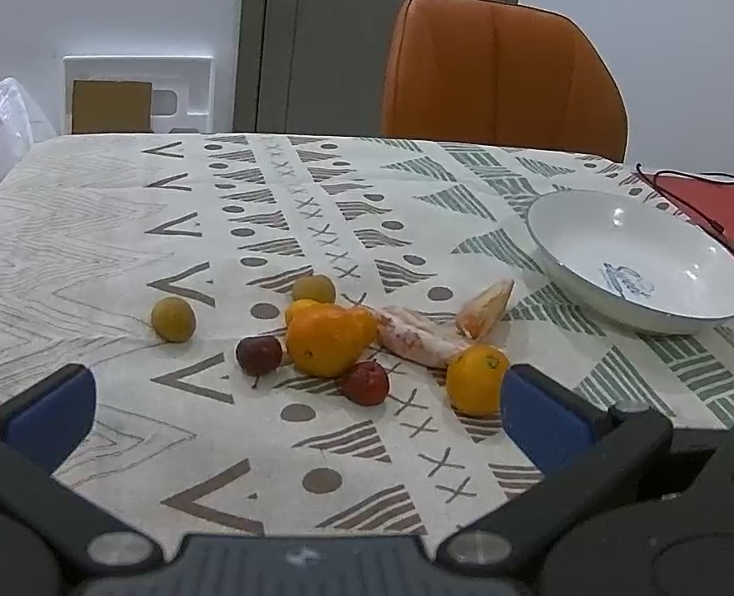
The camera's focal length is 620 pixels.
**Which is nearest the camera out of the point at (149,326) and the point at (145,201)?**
Looks like the point at (149,326).

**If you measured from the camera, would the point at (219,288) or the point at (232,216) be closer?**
The point at (219,288), by the look of it.

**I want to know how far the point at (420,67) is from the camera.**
Estimated at 861 mm.

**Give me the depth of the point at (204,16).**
About 1632 mm from the camera.

